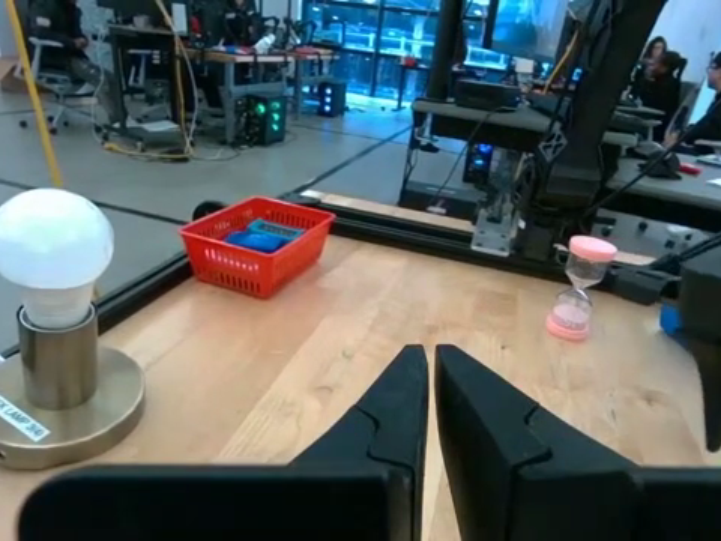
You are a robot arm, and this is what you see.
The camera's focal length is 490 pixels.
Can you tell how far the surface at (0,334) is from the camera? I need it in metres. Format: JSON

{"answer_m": 1.786}

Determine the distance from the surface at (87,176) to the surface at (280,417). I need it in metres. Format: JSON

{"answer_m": 3.620}

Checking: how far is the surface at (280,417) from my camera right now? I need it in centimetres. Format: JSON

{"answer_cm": 35.1}

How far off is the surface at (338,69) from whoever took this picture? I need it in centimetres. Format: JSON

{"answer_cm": 499.4}

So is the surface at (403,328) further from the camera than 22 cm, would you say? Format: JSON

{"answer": true}

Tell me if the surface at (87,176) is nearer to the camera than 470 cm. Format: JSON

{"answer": true}

